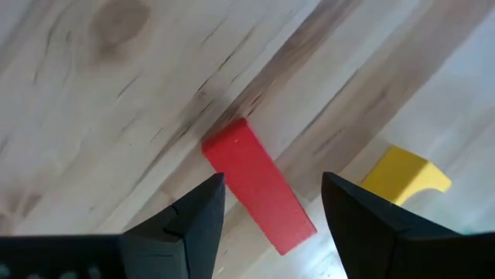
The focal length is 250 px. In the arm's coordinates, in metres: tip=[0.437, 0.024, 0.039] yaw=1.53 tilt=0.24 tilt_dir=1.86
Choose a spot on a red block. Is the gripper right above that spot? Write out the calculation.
Red block: at (236, 154)
Spot straight below the gripper: (260, 160)
Error right in the image ≈ -0.013 m
Error up in the image ≈ 0.004 m
Image right, in the arm's axes = (cos(yaw), sin(yaw)) = (cos(1.53), sin(1.53)) = (0.041, 0.999)
Image up, in the arm's axes = (-sin(yaw), cos(yaw)) = (-0.999, 0.041)
Move = error right × image right + error up × image up = -0.013 × (0.041, 0.999) + 0.004 × (-0.999, 0.041) = (-0.005, -0.013) m
New position = tip + move = (0.437, 0.024) + (-0.005, -0.013) = (0.432, 0.011) m
Length of the move = √((-0.005)² + (-0.013)²) = 0.014 m
Lined up (within 0.02 m)? 0.014 < 0.02, so yes
